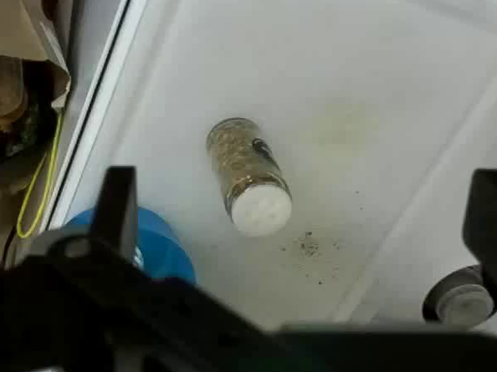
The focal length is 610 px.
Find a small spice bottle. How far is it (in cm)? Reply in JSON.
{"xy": [254, 187], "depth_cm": 37.5}
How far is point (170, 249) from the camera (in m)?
0.454
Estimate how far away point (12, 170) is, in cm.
66.2
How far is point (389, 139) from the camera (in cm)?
48.2
